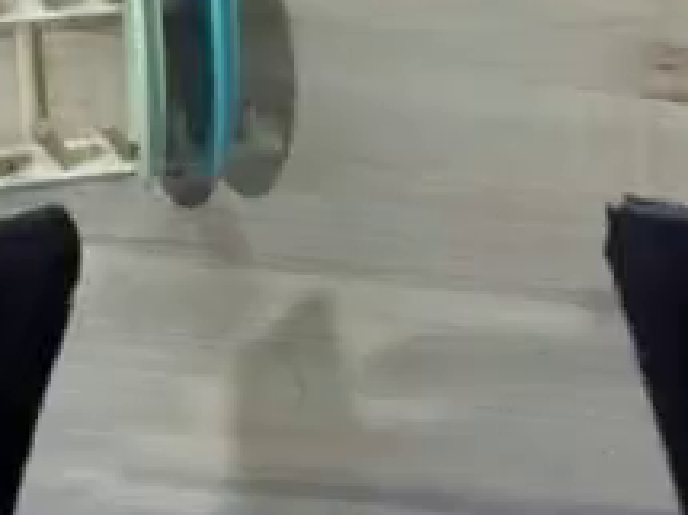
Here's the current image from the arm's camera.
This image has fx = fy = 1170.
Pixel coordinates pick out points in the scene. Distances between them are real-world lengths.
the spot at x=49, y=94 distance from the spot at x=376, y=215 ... 0.146 meters
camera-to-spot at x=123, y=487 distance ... 0.475 meters
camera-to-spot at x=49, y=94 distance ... 0.487 meters
